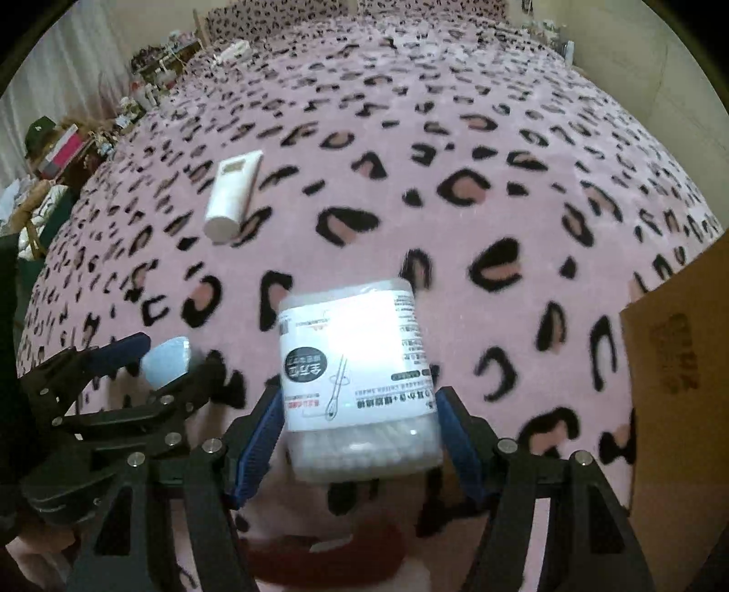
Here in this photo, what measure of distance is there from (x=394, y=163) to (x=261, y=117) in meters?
0.213

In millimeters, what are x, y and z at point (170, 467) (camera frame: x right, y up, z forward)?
(-59, -48, 63)

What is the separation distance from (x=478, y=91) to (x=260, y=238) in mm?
308

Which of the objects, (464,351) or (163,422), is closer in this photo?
(163,422)

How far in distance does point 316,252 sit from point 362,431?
0.352 ft

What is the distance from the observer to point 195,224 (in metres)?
0.204

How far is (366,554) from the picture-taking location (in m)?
0.103

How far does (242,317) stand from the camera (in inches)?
6.15

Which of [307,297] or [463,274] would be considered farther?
[463,274]

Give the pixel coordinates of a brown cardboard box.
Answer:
(675,396)

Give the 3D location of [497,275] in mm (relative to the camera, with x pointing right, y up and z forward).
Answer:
(76, 21, 138)

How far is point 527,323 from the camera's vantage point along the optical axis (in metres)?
0.128

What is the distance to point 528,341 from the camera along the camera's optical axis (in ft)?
0.410

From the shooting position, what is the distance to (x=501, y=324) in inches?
5.14

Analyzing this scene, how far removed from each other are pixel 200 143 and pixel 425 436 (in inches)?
15.76

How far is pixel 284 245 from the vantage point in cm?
17.1

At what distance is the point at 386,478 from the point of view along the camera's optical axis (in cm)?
12.0

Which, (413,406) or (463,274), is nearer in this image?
(413,406)
